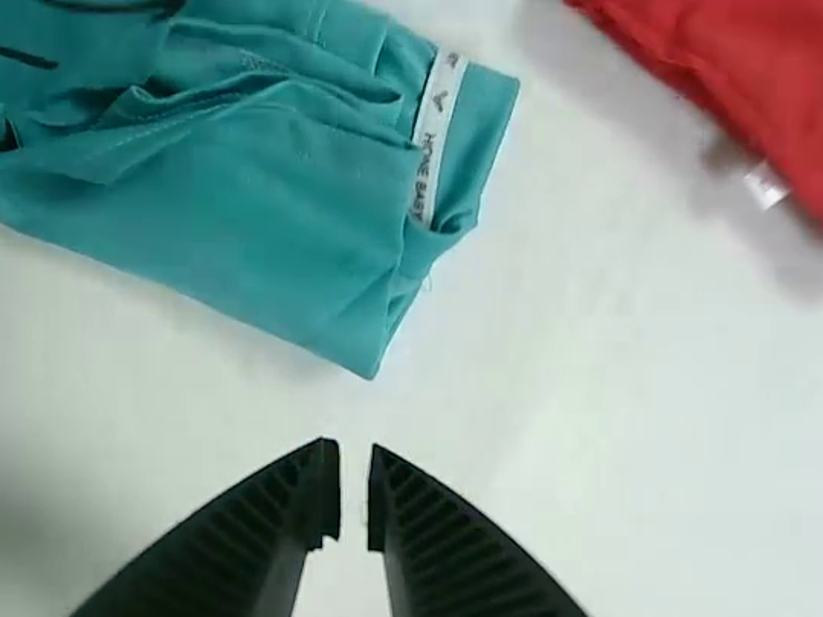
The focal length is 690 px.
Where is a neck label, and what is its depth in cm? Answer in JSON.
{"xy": [437, 113], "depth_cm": 23.0}
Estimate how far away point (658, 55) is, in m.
0.218
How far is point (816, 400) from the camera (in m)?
0.264
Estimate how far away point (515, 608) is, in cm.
8.9
